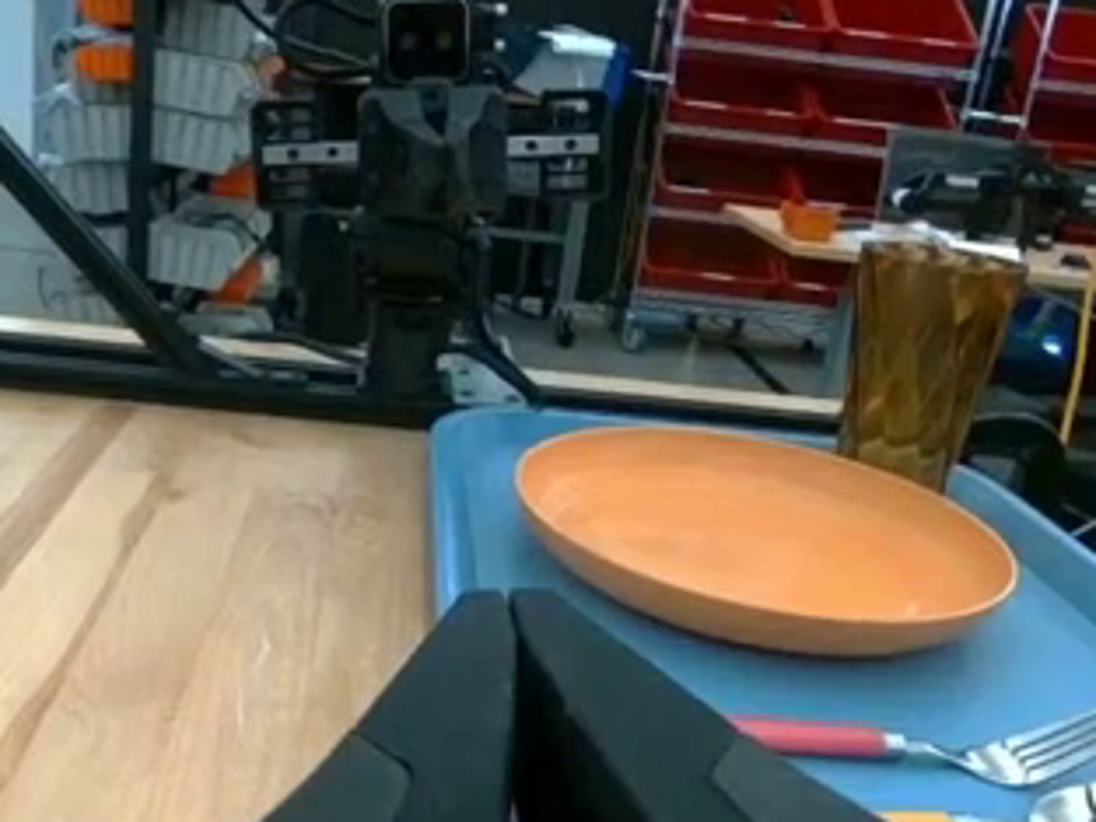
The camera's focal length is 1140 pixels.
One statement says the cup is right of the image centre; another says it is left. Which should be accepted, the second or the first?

The first.

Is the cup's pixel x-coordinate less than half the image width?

No.

